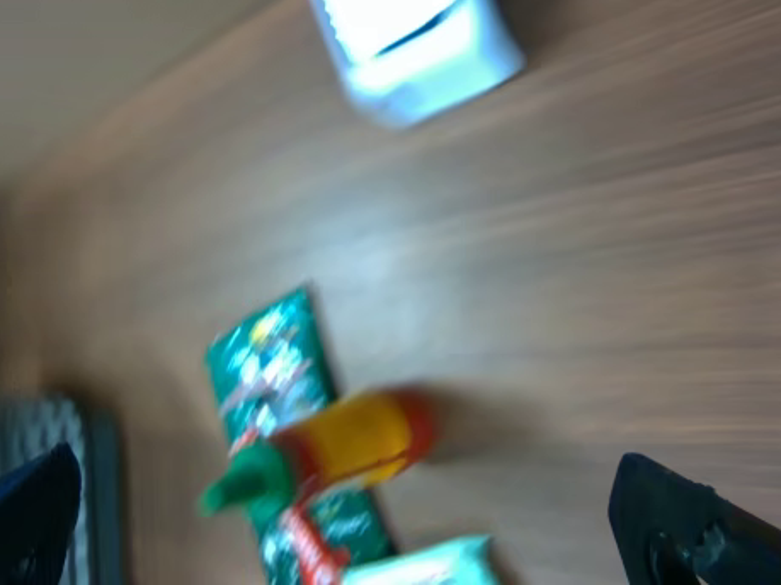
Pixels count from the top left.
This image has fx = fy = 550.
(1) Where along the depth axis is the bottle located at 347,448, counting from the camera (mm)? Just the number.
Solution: 319
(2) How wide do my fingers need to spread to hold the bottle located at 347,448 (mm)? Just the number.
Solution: 40
